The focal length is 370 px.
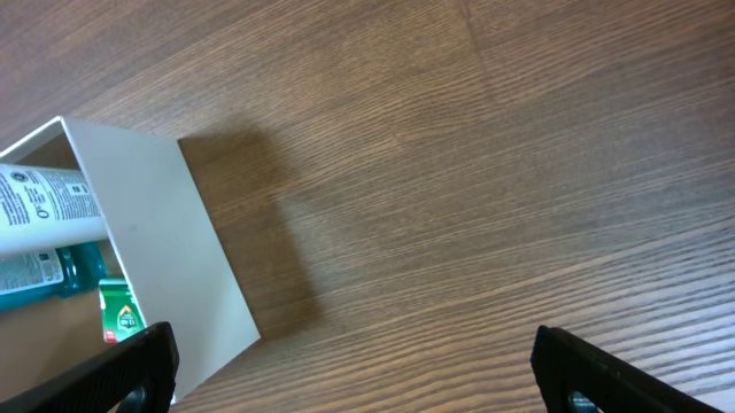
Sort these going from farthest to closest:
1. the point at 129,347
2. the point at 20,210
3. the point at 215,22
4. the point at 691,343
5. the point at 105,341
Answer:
1. the point at 105,341
2. the point at 215,22
3. the point at 691,343
4. the point at 20,210
5. the point at 129,347

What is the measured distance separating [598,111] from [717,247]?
0.12 metres

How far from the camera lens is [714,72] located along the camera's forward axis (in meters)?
0.24

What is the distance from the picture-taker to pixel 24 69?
35.6 centimetres

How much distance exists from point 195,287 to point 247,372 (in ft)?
0.33

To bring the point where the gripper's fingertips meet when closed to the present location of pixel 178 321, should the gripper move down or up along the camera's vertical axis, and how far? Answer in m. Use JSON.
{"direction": "down", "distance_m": 0.039}

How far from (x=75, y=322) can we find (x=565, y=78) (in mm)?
469

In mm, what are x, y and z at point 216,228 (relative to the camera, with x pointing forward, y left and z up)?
(316, 126, -20)

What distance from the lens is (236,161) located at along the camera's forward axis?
312mm

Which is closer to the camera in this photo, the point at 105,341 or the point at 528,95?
the point at 528,95

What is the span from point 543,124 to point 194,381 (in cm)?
28.5

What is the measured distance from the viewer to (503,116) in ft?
0.88

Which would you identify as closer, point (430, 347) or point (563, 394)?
point (563, 394)

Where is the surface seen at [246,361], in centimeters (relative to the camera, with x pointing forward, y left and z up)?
(31.5, 10.0, -13.3)

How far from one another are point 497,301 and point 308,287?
146 mm

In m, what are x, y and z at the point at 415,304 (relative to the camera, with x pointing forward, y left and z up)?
(0.284, -0.039, -0.076)

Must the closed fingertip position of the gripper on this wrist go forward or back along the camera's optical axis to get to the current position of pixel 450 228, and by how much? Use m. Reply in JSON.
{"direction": "forward", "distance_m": 0.183}

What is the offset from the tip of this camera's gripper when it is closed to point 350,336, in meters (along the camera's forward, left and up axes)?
(0.200, 0.010, -0.069)

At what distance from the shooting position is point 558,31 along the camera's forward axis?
259 mm

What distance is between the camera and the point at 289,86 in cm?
30.1

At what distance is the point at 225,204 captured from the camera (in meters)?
0.32

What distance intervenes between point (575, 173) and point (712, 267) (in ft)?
0.34

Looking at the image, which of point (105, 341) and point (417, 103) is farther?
point (105, 341)

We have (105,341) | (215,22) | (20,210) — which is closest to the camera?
(20,210)

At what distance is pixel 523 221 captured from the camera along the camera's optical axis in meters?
0.27

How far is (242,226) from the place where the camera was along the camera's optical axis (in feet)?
1.02

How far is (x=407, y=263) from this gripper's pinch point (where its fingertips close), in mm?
193
